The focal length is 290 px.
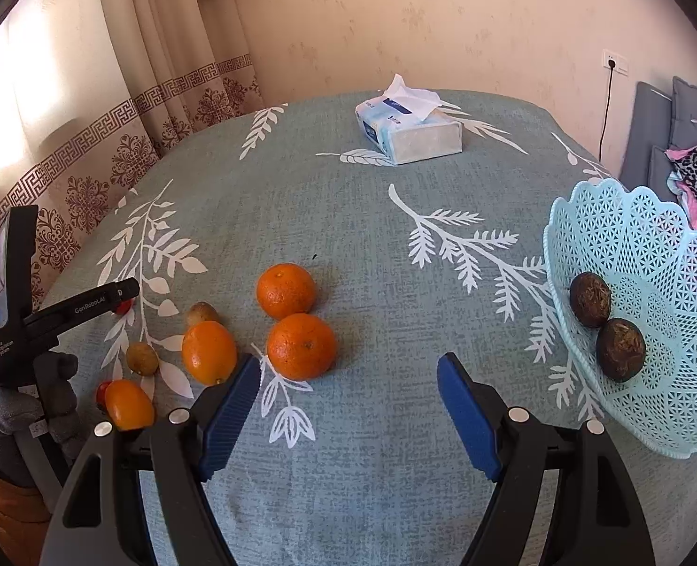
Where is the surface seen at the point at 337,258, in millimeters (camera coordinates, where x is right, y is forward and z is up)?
(-8, 226, 19)

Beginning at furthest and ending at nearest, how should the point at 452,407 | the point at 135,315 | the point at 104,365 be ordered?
the point at 135,315 > the point at 104,365 > the point at 452,407

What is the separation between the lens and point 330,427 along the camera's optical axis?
0.480 feet

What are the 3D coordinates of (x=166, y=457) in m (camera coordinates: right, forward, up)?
(-0.046, 0.052, -0.044)

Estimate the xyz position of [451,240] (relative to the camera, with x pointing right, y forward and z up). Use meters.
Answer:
(0.081, 0.216, 0.033)

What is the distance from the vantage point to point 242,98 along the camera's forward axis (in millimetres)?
881

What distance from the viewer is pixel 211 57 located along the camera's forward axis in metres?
0.544

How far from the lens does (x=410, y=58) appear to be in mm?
797

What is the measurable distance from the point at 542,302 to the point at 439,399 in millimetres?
102

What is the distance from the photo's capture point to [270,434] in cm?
14.7

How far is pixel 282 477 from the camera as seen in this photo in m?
0.130

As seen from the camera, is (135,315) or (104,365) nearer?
(104,365)

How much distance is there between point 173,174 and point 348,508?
529 mm

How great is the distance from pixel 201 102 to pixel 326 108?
488 millimetres

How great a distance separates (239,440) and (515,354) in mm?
175

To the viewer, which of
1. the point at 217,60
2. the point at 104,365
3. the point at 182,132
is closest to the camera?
the point at 104,365

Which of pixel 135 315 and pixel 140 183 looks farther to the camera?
pixel 140 183

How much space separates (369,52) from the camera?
0.797m

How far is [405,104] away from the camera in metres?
0.296

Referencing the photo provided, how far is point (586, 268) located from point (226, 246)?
316 mm

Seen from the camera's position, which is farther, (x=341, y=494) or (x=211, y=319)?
(x=211, y=319)

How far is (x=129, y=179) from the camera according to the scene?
46.7 cm

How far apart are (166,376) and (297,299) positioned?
4.77 inches
